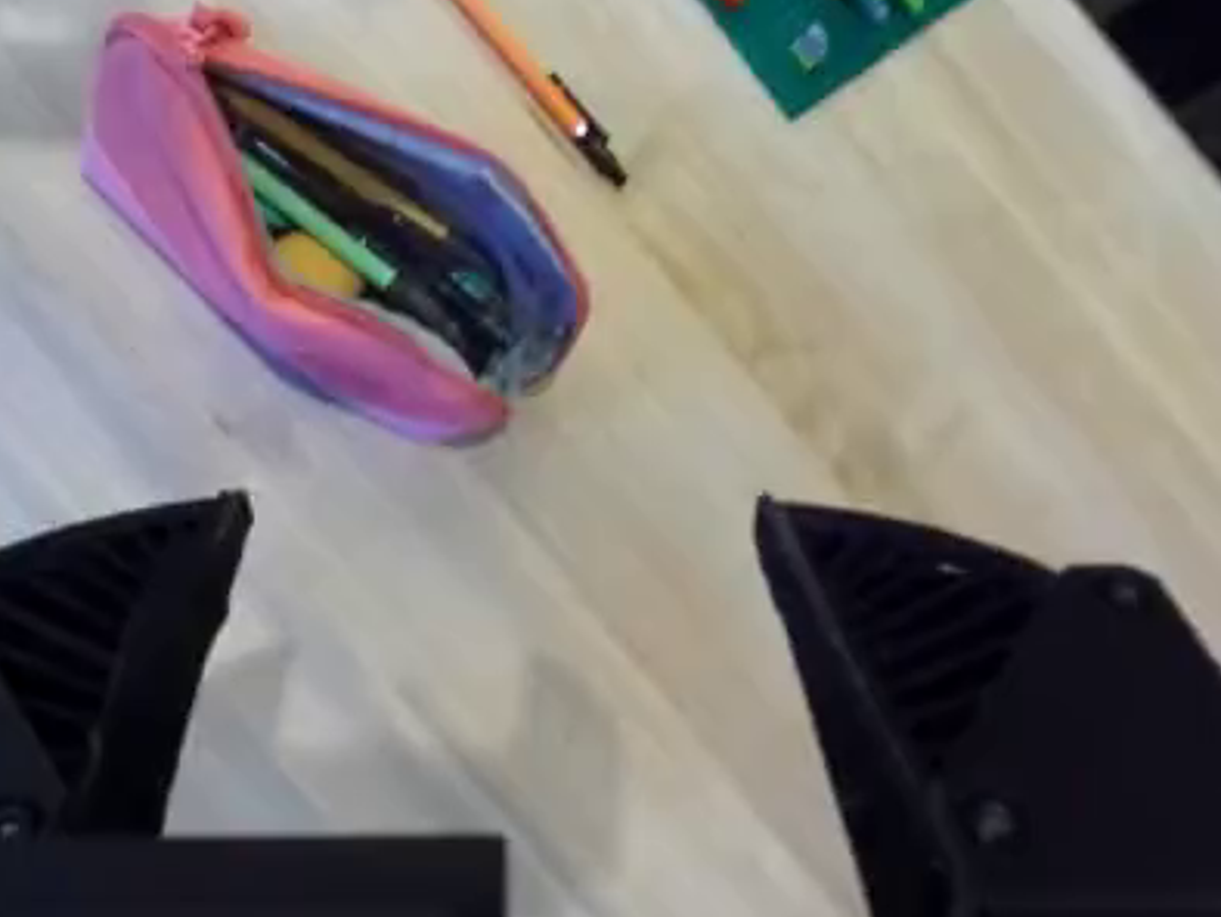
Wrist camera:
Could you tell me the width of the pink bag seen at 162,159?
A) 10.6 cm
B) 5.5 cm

A

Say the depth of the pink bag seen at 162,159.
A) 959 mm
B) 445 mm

B

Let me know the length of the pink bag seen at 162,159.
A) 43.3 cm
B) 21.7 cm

B

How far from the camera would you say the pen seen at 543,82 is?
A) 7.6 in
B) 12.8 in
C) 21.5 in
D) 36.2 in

C

